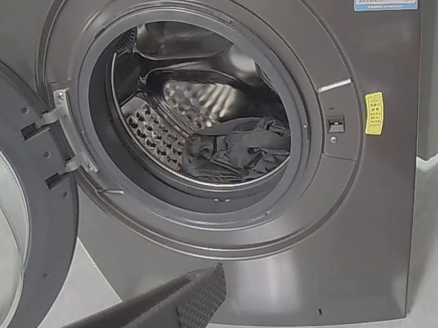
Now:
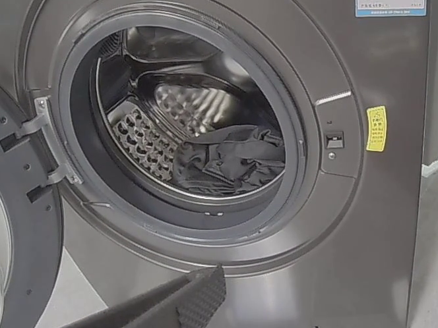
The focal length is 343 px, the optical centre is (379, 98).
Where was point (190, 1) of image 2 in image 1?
out of view
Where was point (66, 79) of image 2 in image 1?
[85, 72]
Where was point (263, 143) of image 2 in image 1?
[268, 133]
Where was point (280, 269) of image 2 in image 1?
[284, 251]
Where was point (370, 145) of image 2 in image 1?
[369, 128]
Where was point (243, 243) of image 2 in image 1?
[249, 226]
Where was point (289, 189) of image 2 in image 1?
[294, 172]
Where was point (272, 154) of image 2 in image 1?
[277, 143]
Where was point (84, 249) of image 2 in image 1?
[97, 236]
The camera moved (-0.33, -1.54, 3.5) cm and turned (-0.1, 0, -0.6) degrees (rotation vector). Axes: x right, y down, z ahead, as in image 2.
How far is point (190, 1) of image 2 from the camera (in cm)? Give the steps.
In image 1: out of view, so can't triangulate
Estimated depth ≈ 30.0 cm
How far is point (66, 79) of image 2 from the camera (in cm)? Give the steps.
In image 1: (85, 72)
Lens distortion: too large to triangulate
Estimated depth ≈ 31.1 cm
